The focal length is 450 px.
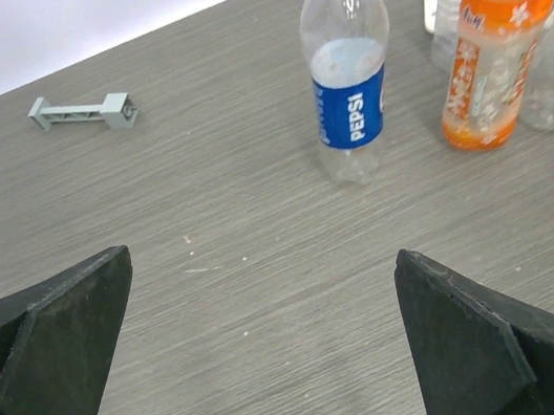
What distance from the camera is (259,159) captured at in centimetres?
49.7

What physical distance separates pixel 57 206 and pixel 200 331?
245 mm

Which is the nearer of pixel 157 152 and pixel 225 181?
pixel 225 181

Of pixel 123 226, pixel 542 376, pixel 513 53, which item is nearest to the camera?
pixel 542 376

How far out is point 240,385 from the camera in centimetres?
37.7

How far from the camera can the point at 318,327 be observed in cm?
39.0

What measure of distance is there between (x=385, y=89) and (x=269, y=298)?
272 millimetres

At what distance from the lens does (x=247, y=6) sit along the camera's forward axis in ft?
2.119

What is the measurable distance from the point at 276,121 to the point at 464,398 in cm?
44.7

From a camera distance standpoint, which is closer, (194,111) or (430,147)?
(430,147)

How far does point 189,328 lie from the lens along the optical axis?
412 mm

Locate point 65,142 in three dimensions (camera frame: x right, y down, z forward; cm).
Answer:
(-27.1, -8.4, 57.3)

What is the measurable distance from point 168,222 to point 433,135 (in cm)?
29.1

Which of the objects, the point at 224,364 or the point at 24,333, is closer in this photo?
the point at 24,333

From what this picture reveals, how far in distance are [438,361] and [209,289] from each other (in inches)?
13.11

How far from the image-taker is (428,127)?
0.475 m

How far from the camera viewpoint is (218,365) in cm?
39.0

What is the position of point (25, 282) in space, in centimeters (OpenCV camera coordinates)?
(-26.6, 7.9, 47.3)

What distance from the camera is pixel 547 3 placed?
0.311 metres

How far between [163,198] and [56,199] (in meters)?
0.137

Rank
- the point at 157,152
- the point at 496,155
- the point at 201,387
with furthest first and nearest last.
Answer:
the point at 157,152, the point at 496,155, the point at 201,387

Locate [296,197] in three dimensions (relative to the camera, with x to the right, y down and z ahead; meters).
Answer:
(0.019, -0.010, 0.462)

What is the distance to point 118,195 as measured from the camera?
51.0 cm
